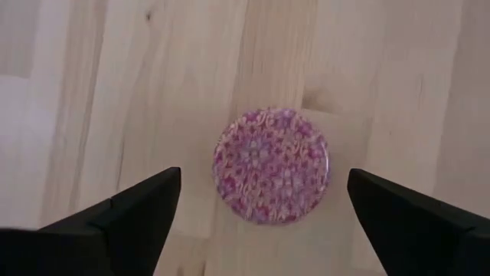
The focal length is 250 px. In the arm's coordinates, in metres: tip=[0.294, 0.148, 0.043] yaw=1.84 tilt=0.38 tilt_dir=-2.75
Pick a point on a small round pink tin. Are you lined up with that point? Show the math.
Small round pink tin: pixel (272, 165)
Spot straight below the gripper: (266, 175)
Error right in the image ≈ 0.003 m
Error up in the image ≈ 0.004 m
Image right, in the arm's axes = (cos(yaw), sin(yaw)) = (cos(1.84), sin(1.84)) = (-0.266, 0.964)
Image up, in the arm's axes = (-sin(yaw), cos(yaw)) = (-0.964, -0.266)
Move = error right · image right + error up · image up = 0.003 · (-0.266, 0.964) + 0.004 · (-0.964, -0.266) = (-0.005, 0.002) m
Goal = tip + move = (0.294, 0.148) + (-0.005, 0.002) = (0.289, 0.150) m
Length of the move = √((-0.005)² + 0.002²) = 0.005 m
Lined up (within 0.02 m)? 0.005 < 0.02, so yes
